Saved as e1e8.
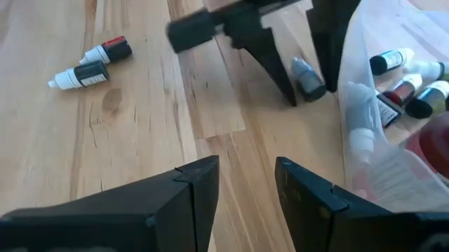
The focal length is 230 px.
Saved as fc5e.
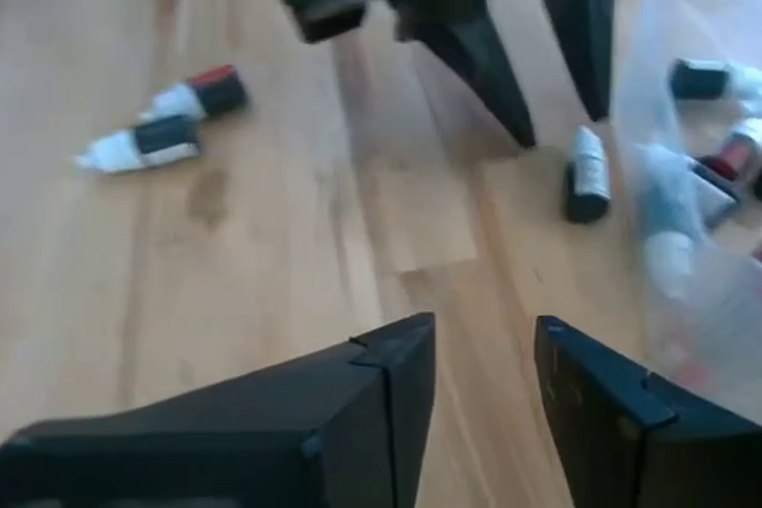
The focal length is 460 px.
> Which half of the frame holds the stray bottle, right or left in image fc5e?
left
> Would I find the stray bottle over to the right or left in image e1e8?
right
